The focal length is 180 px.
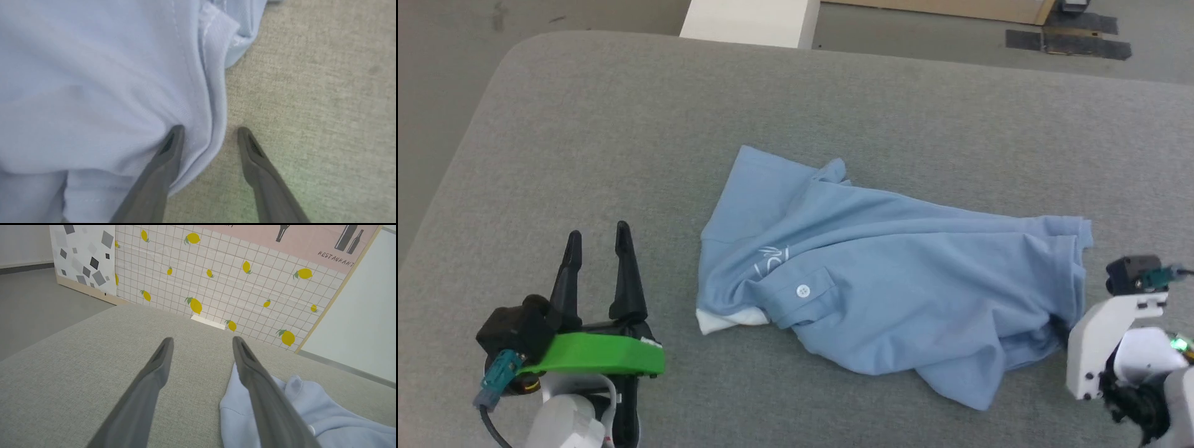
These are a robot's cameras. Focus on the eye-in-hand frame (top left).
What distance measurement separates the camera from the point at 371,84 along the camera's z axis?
3.58 inches

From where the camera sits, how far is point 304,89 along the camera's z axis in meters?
0.096

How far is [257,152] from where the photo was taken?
0.088 meters

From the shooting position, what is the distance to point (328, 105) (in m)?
0.094

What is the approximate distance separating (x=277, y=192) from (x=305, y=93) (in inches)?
2.25

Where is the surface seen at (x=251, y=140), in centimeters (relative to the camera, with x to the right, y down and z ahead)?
(2.9, 1.6, 9.4)

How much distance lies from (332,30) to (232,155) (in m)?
0.089

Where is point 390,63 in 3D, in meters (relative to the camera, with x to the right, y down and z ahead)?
(0.107, -0.027, 0.091)

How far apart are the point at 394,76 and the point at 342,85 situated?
1.21 inches

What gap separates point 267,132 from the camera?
9.8cm

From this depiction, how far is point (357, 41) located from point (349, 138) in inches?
2.13

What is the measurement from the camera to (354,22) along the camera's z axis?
0.094 meters

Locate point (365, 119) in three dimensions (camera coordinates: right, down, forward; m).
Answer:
(0.091, 0.005, 0.091)

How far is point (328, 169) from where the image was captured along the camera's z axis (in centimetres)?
9.2

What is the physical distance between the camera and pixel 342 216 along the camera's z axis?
89 millimetres

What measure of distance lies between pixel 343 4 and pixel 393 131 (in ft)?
0.249

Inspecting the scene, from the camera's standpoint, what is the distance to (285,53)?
99 mm

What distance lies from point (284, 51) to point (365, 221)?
10.3 centimetres
